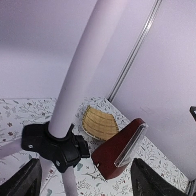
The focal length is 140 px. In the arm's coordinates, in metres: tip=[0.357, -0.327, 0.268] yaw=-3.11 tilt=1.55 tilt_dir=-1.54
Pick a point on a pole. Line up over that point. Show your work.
Pole: pixel (79, 69)
Spot straight below the gripper: (66, 191)
Offset right in the picture ≈ -0.030 m (measured in the arm's xy plane; from this camera angle, the point appears right of the landing spot)
Offset up in the picture ≈ 0.030 m
Picture right, in the arm's axes = (cos(yaw), sin(yaw)) = (cos(-3.11), sin(-3.11)) = (-1.000, -0.032)
Picture up, in the arm's axes = (-sin(yaw), cos(yaw)) = (0.032, -1.000)
Move = offset right * picture right + offset up * picture up = -0.030 * (-1.000, -0.032) + 0.030 * (0.032, -1.000) = (0.031, -0.029) m
Goal = tip + move = (0.357, -0.327) + (0.031, -0.029) = (0.388, -0.356) m
Length of the move = sqrt(0.031^2 + (-0.029)^2) = 0.042 m
Already lined up (within 0.02 m)? 0.042 >= 0.02, so no
